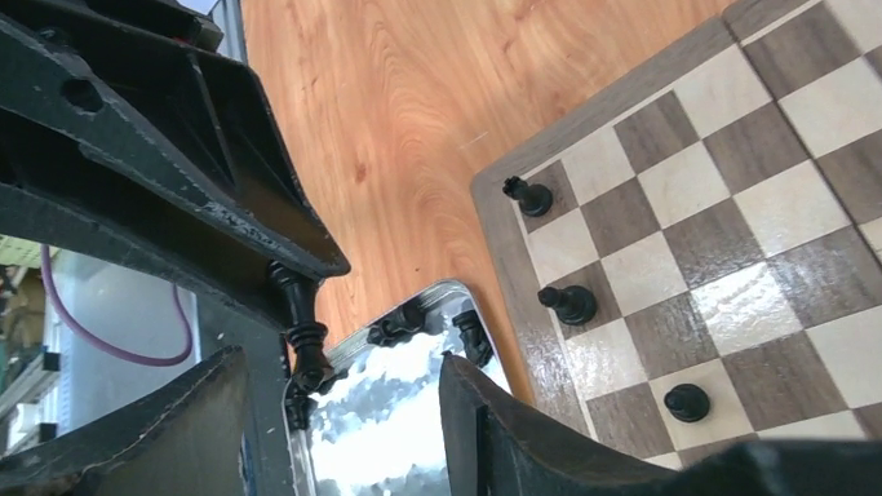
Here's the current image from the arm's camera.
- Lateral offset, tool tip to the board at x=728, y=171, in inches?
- Right: 6.4 inches
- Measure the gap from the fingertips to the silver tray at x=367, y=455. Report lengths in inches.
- Approx. 9.7 inches
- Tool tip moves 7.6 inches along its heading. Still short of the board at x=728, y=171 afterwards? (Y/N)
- N
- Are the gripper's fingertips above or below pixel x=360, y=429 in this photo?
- Above
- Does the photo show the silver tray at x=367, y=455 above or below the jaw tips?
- Below
